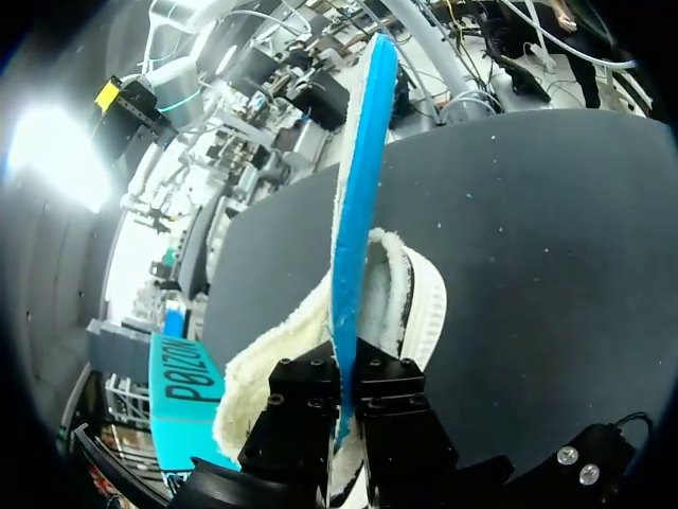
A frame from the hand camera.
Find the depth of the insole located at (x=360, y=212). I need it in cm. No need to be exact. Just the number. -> 7
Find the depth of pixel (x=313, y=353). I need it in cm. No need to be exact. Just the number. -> 9
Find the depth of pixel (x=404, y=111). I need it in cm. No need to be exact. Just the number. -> 85
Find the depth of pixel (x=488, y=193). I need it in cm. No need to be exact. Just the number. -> 14
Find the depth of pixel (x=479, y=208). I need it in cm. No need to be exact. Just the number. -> 14
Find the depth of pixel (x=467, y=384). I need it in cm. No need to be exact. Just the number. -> 11
